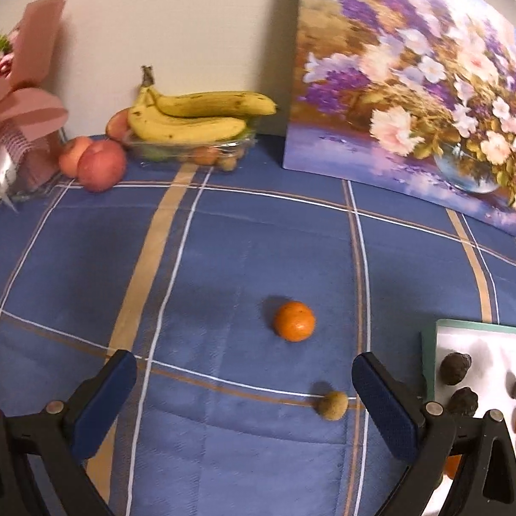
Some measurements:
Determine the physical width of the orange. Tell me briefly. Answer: My estimate is 3.6cm.
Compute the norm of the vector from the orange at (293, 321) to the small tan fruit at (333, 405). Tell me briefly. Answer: roughly 7.8cm
